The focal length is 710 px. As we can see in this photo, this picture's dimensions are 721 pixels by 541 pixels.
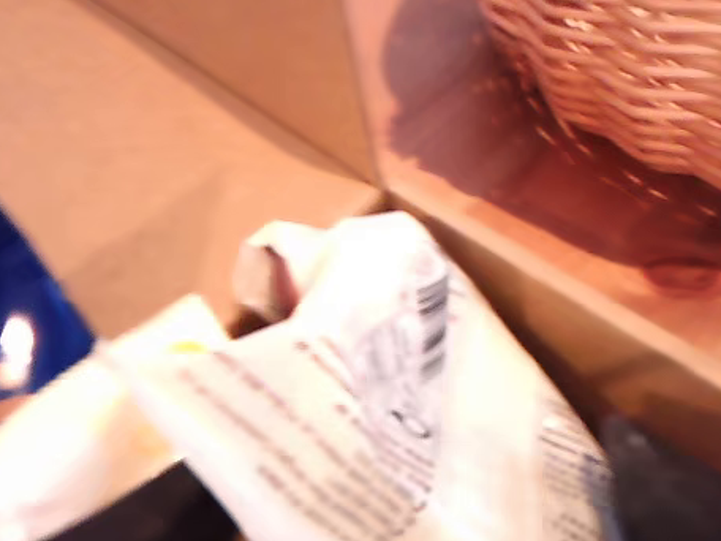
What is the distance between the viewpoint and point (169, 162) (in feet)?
0.63

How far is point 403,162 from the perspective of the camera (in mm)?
273

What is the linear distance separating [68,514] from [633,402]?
0.388 ft

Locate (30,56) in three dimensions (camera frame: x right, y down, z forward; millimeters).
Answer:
(-99, -64, 224)

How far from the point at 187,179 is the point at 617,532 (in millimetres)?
130

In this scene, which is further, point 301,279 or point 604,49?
point 604,49

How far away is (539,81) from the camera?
0.25 metres

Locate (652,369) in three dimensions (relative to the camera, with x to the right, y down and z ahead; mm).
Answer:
(61, 21, 146)

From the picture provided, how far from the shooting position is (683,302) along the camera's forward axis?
219 millimetres

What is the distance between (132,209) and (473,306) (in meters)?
0.09

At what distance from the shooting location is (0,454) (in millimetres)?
128

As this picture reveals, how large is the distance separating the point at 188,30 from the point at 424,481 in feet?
0.47

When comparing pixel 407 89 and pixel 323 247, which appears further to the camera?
pixel 407 89

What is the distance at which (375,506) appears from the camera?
0.348 ft

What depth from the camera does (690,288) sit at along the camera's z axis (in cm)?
22.1

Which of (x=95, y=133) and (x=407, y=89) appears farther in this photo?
(x=407, y=89)

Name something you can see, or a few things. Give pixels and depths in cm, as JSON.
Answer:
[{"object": "cream Galaxy bag", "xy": [391, 437], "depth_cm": 11.7}]

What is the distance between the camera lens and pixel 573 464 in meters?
0.14
